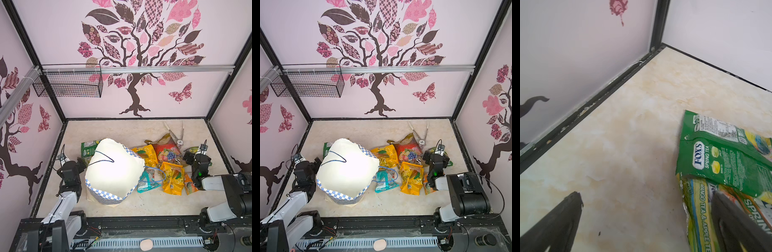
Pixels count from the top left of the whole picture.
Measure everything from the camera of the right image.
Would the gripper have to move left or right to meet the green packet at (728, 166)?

right

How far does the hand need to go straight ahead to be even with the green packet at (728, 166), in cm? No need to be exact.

9

